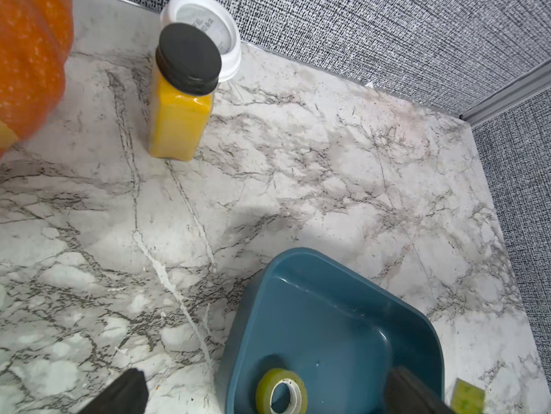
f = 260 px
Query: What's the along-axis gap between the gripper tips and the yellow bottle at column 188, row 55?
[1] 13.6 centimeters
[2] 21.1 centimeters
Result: [1]
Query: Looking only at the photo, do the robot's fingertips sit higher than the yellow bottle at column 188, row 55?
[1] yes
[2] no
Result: [2]
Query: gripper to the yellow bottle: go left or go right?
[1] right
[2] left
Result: [2]
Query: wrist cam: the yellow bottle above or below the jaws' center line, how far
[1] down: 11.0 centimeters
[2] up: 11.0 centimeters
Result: [2]
